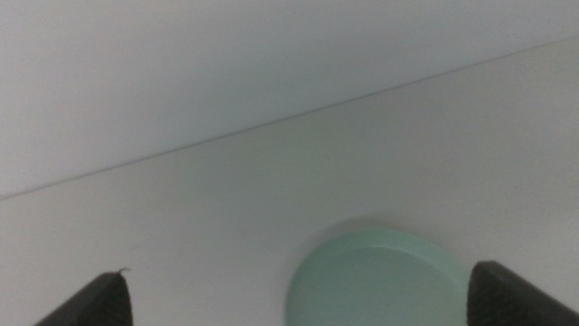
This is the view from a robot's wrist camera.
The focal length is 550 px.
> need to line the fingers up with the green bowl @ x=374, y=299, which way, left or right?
Right, no doubt.
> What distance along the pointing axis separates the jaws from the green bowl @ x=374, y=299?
351 millimetres or so.
